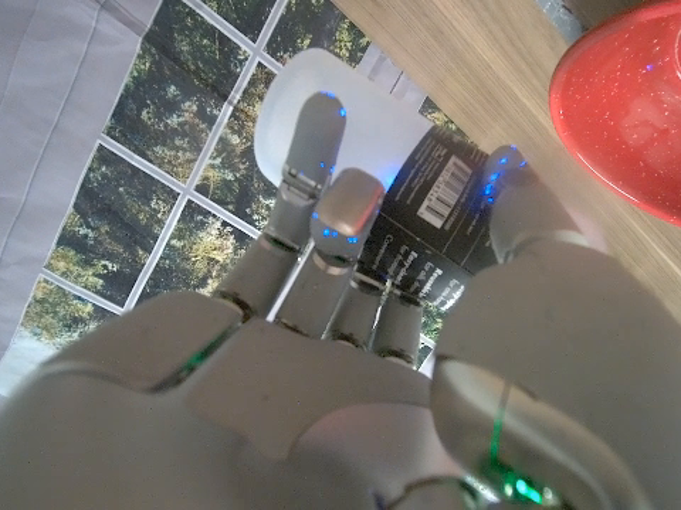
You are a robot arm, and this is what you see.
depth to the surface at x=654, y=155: 192 mm
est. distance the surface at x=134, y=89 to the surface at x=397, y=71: 344 mm
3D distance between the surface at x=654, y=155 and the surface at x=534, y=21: 120 mm
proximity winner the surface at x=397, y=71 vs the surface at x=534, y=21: the surface at x=534, y=21
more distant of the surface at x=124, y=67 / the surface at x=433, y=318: the surface at x=433, y=318
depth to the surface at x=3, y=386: 528 mm
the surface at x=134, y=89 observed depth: 443 mm
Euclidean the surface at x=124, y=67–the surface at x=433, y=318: 540 mm
